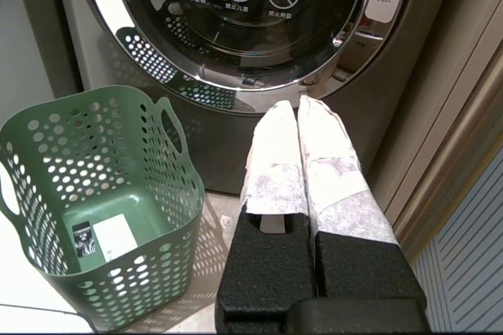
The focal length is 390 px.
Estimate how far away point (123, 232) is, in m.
0.904
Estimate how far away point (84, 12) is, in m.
0.729
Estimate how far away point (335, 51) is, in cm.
69.9
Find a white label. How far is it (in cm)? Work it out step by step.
Position in the image: (116, 235)
Opposite edges: (99, 243), (130, 231)
Apparent span = √((130 - 99)² + (243 - 231)²) = 33 px
Actual span ≈ 7.2 cm
Depth = focal length × actual span / apparent span = 390 × 7.2 / 33 = 85.1 cm
